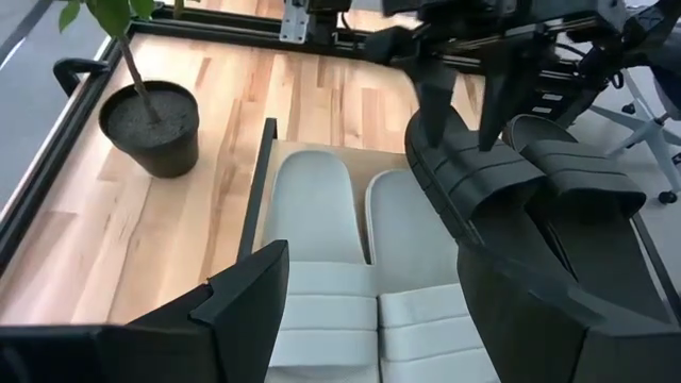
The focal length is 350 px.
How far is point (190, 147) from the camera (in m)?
0.50
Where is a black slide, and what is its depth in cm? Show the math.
Location: (590, 198)
Edges: (552, 249), (636, 185)
Apparent size = √((636 − 552)² + (249 − 185)²) = 106 px
Actual size ≈ 10.9 cm
Distance from the camera = focal length × actual size ÷ apparent size = 350 × 10.9 ÷ 106 = 36.0 cm
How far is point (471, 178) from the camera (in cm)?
33.0
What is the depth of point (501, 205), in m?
0.35
